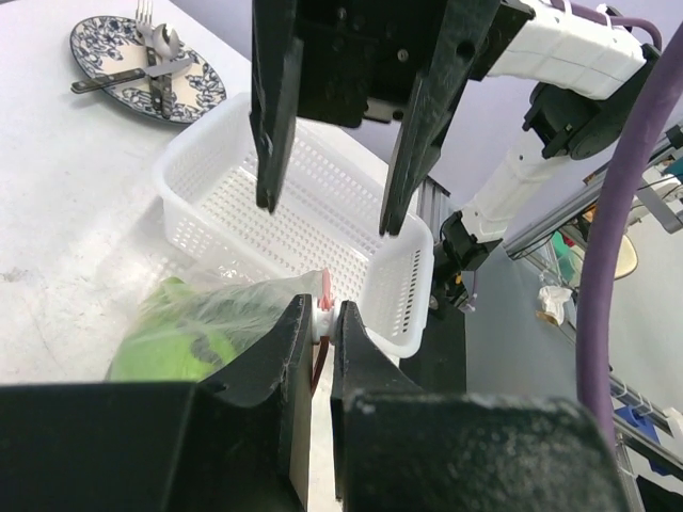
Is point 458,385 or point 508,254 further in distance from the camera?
point 508,254

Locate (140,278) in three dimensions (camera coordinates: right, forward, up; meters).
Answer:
(-0.212, 0.445, -0.019)

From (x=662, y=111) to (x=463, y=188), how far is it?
932mm

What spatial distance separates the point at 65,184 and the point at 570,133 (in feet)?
1.816

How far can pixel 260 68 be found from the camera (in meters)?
0.171

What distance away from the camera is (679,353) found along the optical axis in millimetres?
2037

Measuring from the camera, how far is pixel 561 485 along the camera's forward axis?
2.9cm

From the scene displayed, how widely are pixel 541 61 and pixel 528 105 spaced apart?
1.752ft

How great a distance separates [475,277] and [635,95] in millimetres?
482

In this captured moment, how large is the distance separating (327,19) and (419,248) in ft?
1.551

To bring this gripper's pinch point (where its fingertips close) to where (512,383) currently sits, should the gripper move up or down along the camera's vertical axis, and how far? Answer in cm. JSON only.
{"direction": "down", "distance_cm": 20.1}

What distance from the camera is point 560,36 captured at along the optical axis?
328mm

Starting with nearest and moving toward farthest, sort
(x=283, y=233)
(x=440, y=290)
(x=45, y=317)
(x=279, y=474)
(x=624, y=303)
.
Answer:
(x=279, y=474) < (x=45, y=317) < (x=283, y=233) < (x=440, y=290) < (x=624, y=303)

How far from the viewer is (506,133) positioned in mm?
874

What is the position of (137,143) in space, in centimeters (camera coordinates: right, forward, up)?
(-26.3, 54.3, 15.3)

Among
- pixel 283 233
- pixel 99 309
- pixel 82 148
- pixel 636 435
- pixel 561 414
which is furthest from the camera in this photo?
pixel 636 435

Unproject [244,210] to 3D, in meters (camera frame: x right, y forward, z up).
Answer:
(-0.132, 0.589, 0.070)

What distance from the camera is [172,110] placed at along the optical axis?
0.600 meters

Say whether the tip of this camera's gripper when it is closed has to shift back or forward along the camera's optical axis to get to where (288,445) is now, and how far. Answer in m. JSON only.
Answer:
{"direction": "back", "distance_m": 0.088}

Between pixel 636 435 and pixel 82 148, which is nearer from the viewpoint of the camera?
pixel 82 148

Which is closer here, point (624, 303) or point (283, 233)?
point (283, 233)

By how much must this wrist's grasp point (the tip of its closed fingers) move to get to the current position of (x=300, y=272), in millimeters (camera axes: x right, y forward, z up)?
(-49, 435, 1)

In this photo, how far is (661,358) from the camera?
204.1 cm

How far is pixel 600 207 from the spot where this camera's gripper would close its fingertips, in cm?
8.9

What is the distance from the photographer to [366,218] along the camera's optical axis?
655 millimetres

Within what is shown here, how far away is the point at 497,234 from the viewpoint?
2.119 feet

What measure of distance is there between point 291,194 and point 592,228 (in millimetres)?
575
